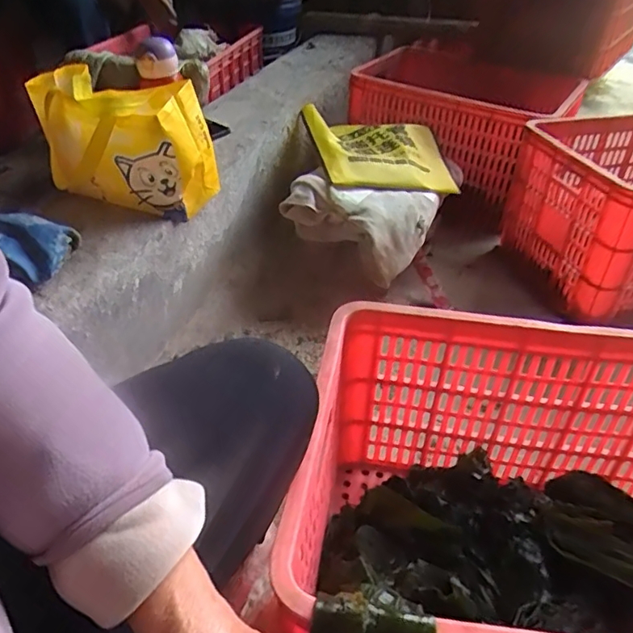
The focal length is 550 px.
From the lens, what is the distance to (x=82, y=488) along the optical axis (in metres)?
0.266

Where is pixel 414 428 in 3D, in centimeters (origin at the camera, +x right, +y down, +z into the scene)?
(13.3, 15.2, 74.7)

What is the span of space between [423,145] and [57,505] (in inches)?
44.03

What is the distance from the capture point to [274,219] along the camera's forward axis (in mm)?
1133

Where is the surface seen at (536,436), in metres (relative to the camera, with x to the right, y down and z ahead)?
(0.288, 0.157, 0.723)

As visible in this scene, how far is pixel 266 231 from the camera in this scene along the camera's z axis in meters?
1.131

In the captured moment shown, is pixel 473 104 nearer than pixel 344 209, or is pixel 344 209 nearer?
pixel 344 209

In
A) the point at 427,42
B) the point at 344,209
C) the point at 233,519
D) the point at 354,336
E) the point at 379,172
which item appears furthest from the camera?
the point at 427,42

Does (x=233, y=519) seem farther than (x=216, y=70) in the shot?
No

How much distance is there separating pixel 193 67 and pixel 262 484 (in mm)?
1087

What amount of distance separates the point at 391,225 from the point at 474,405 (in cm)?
43.7

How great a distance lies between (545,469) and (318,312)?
491 millimetres

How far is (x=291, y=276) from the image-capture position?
1.100 meters

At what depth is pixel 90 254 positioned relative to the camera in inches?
30.84

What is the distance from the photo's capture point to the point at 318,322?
105.8 centimetres

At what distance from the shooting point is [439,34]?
5.249 feet

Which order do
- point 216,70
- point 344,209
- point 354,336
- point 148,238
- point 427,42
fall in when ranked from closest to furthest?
point 354,336 < point 148,238 < point 344,209 < point 216,70 < point 427,42

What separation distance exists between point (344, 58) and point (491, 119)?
1.934 ft

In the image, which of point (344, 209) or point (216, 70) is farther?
point (216, 70)

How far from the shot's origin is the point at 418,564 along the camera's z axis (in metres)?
0.615

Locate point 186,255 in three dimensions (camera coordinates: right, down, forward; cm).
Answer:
(-22.3, -10.4, 93.4)

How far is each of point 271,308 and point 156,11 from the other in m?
0.985

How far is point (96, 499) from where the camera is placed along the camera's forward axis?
268 millimetres
